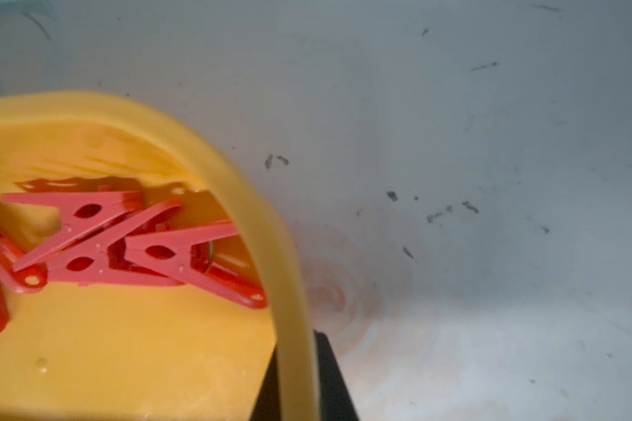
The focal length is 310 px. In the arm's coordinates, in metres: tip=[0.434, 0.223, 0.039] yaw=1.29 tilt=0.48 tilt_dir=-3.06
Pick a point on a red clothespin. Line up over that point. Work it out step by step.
Red clothespin: at (168, 251)
Going straight down, the gripper lands at: (309, 308)
Gap right in the picture: about -0.051 m
Gap up in the picture: about 0.023 m
Picture right, in the arm's axes = (cos(yaw), sin(yaw)) = (cos(1.29), sin(1.29)) = (0.277, 0.961)
Picture up, in the arm's axes = (-sin(yaw), cos(yaw)) = (-0.961, 0.277)
Move = gap right * picture right + gap up * picture up = -0.051 * (0.277, 0.961) + 0.023 * (-0.961, 0.277) = (-0.036, -0.043) m
Target = tip + move = (0.434, 0.223) + (-0.036, -0.043) = (0.398, 0.180) m
Distance to move = sqrt((-0.036)^2 + (-0.043)^2) = 0.056 m
Lined up already (within 0.02 m)? 0.056 >= 0.02, so no
